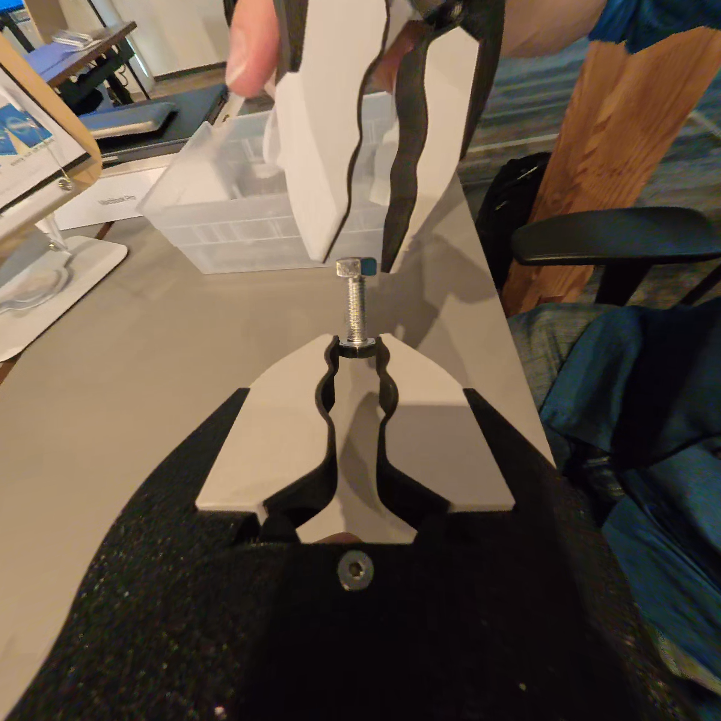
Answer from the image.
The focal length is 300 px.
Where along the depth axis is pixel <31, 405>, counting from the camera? 33.5 cm
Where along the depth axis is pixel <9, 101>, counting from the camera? 31.9 cm
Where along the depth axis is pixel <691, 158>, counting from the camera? 158.1 cm
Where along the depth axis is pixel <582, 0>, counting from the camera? 20.7 cm
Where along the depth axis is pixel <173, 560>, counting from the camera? 5.3 cm
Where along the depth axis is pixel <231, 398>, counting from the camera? 9.0 cm
